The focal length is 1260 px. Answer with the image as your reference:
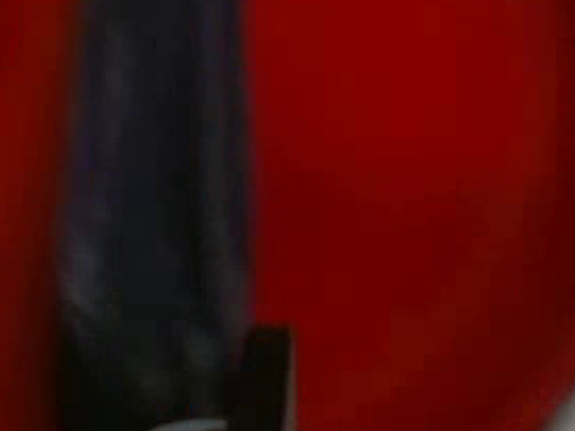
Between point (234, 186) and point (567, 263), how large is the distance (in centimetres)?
7.3

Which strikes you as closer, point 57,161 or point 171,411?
point 171,411

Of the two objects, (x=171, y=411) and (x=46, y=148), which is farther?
(x=46, y=148)

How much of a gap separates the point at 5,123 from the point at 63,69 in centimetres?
1.8

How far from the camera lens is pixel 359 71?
0.291m

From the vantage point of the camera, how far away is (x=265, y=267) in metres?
0.281

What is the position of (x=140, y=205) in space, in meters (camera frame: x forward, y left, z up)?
(0.265, 0.031, 0.002)

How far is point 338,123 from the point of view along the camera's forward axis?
289 millimetres

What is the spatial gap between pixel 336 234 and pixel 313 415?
40 millimetres

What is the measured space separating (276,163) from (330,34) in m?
0.034

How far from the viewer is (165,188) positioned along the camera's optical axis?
0.868ft

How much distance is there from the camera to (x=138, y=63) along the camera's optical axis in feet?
0.874

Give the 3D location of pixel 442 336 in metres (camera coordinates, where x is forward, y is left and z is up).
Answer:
(0.272, -0.033, -0.026)

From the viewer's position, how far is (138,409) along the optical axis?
0.262 metres

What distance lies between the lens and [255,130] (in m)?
0.290

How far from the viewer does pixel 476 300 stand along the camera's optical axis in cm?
27.3

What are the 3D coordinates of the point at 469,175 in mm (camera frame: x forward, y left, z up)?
(282, -41, 9)

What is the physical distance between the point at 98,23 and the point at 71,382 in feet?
0.249

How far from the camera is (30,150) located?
11.63 inches

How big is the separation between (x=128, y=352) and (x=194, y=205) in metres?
0.033
